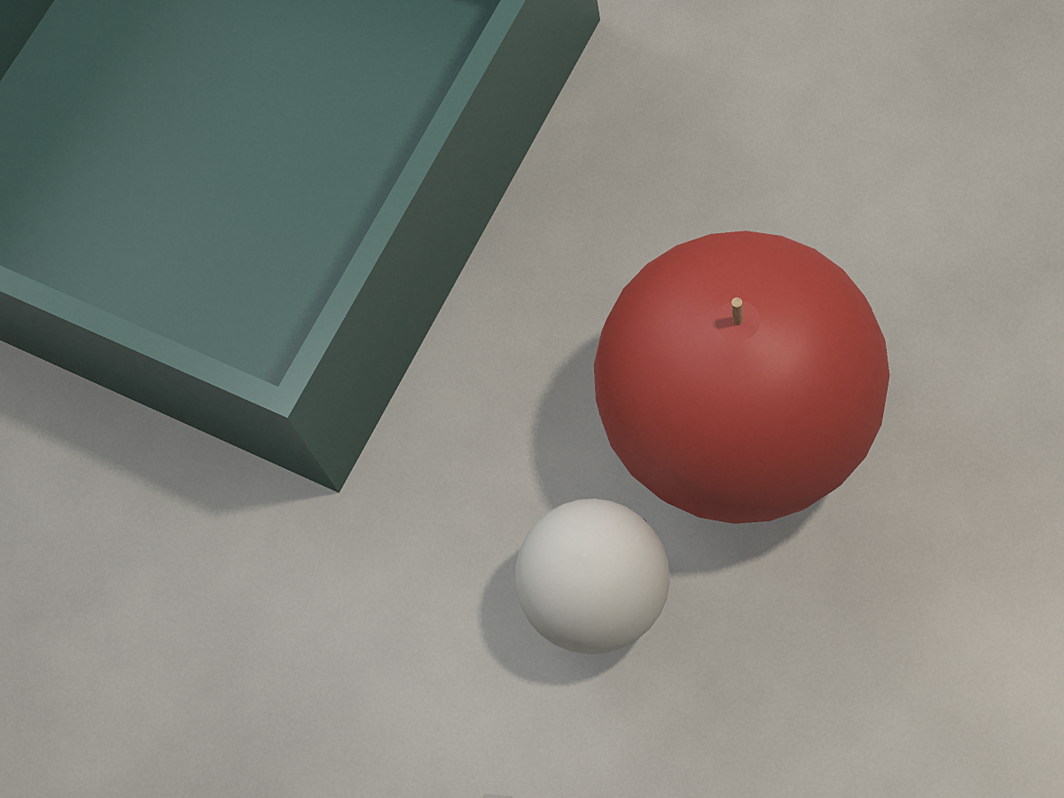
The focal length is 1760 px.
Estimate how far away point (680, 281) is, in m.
0.430
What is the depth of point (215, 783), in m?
0.464
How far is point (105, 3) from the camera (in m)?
0.562
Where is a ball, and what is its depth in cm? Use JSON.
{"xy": [591, 576], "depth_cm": 43.2}
